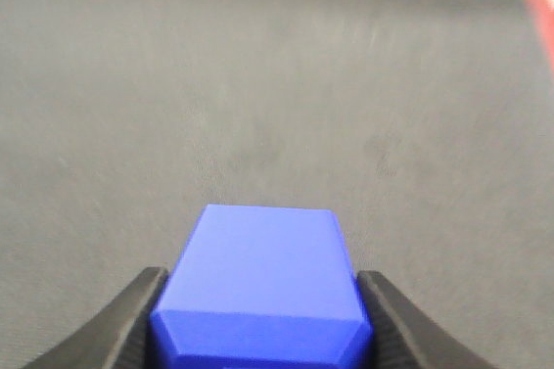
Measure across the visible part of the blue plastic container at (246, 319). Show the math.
Physical size ≈ 4.6 cm
Endpoints: (151, 319), (367, 319)
Size in the image = 367 - 151 = 216 px
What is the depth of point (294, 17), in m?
0.546
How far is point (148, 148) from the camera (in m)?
0.429
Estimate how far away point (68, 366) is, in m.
0.075
